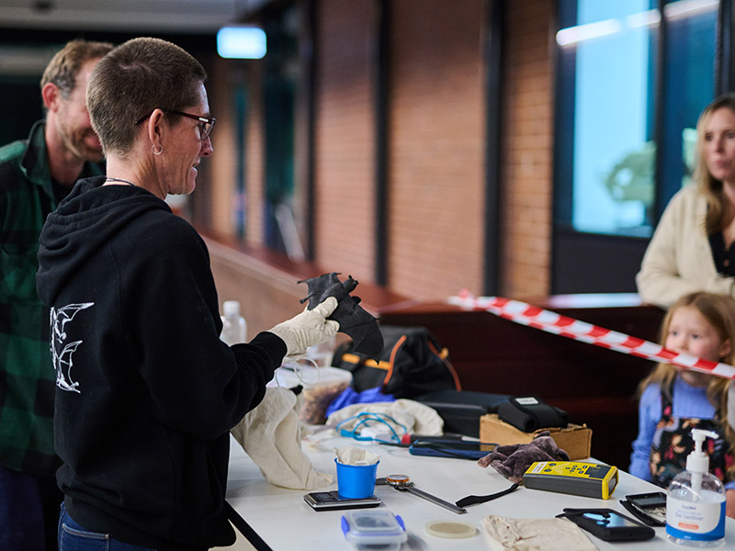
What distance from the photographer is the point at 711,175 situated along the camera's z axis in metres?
3.43

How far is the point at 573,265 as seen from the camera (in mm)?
5438

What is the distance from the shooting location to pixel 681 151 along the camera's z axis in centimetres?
464

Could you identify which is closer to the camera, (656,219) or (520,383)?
(520,383)

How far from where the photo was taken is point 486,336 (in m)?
3.52

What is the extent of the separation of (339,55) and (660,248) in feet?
22.1

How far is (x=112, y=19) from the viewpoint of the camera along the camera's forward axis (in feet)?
42.0

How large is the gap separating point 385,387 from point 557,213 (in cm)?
324

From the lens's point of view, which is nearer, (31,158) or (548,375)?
(31,158)

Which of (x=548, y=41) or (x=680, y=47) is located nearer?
(x=680, y=47)

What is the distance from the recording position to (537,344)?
3611 millimetres

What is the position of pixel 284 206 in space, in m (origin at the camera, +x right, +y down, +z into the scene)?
(-1.16, -0.97, 12.14)

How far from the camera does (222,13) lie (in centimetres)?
1239

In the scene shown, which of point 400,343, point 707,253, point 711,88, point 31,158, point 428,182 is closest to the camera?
point 31,158

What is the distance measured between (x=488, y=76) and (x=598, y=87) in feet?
3.54

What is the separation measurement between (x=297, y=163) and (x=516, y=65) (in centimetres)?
573

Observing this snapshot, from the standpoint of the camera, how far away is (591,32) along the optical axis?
17.3ft

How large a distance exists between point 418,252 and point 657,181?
3166mm

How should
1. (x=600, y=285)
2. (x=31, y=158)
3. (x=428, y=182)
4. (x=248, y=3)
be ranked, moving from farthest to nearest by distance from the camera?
(x=248, y=3) → (x=428, y=182) → (x=600, y=285) → (x=31, y=158)

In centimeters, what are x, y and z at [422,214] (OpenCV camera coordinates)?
(48, -54, 762)

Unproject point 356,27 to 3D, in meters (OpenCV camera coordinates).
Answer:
(-0.11, -2.60, 9.10)

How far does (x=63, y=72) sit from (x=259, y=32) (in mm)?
8310

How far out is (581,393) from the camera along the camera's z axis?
371 centimetres
